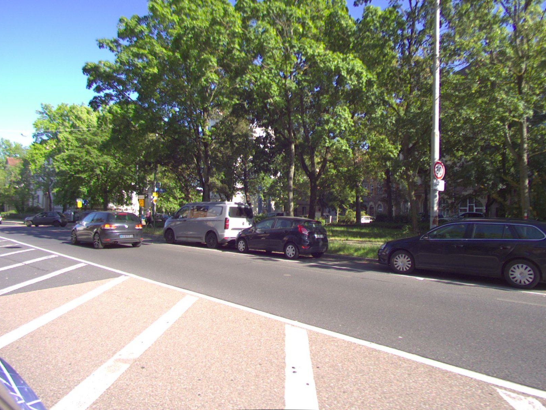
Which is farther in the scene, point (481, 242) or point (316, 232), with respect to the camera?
point (316, 232)

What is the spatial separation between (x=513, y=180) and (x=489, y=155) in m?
2.32

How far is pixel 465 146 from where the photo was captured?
66.1ft

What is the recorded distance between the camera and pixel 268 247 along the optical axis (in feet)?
40.3

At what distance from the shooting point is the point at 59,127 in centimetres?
4805

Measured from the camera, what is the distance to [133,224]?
1322cm

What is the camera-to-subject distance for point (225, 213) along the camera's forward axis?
14.4 meters

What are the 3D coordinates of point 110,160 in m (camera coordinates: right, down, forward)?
(-17.24, -4.60, 36.19)

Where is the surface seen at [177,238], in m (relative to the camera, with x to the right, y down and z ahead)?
(-4.56, 1.54, 16.30)

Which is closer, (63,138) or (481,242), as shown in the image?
(481,242)

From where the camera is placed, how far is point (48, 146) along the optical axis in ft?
176

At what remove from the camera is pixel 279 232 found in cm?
1200

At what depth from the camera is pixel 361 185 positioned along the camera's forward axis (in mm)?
24700

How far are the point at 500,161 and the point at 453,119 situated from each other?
4477 mm

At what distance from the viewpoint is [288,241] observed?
38.1ft

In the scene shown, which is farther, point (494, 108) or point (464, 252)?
point (494, 108)

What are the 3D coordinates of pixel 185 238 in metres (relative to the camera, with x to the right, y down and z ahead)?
(-4.07, 1.52, 15.83)

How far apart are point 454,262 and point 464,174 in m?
9.61

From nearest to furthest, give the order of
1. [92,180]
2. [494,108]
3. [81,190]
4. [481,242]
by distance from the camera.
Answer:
[481,242], [494,108], [92,180], [81,190]

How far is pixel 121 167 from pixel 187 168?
1253 centimetres

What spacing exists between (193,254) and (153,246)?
3.77 meters

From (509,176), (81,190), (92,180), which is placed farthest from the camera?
(81,190)

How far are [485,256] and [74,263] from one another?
10067 millimetres
